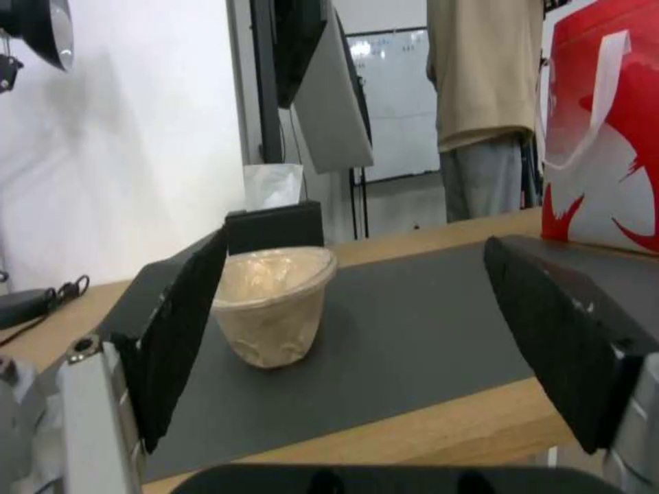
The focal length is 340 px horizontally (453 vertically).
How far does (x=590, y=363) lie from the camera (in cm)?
8.2

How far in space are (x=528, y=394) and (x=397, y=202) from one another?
9.770ft

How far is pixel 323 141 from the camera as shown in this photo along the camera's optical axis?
206.8cm

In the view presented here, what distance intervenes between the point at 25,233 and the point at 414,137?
2730 mm

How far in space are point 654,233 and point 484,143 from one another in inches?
32.36

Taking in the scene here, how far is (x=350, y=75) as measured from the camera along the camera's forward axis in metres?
1.784

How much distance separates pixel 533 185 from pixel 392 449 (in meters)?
1.310

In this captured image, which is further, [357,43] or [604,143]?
[357,43]

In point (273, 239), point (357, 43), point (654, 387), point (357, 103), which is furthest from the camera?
point (357, 43)

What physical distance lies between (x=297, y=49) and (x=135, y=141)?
1.448ft

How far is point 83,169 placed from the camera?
0.766 meters

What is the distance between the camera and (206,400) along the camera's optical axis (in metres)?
0.310

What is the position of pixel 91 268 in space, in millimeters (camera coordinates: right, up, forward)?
(-569, -40, 792)

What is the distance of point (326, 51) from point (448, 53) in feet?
2.348

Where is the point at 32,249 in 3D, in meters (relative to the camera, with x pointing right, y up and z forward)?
(-0.688, -0.006, 0.764)

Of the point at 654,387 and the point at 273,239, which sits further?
the point at 273,239

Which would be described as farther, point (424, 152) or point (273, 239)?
point (424, 152)

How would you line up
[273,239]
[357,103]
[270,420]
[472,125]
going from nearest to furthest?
[270,420], [273,239], [472,125], [357,103]

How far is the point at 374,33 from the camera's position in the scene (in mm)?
2799

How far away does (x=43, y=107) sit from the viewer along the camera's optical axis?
0.739m

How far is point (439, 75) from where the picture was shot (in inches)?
51.53

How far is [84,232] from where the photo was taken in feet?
2.559

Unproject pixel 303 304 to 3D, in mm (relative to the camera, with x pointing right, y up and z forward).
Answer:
(-22, -39, 298)
